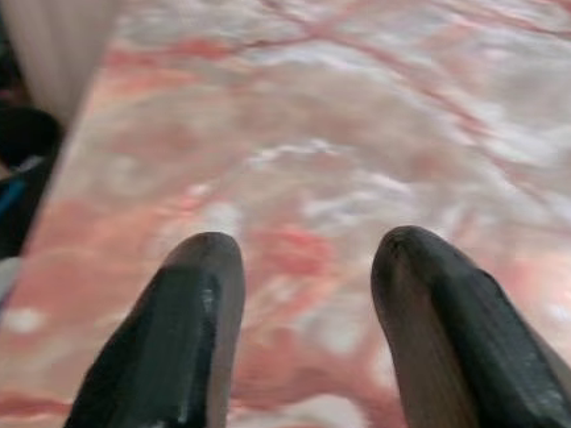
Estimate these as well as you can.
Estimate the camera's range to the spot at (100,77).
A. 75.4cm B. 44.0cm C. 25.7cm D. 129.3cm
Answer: B.
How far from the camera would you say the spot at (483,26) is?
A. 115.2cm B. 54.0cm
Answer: B.
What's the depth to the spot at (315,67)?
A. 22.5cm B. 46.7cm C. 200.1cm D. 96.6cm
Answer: B.
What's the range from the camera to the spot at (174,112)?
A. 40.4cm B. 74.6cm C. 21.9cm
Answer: A.
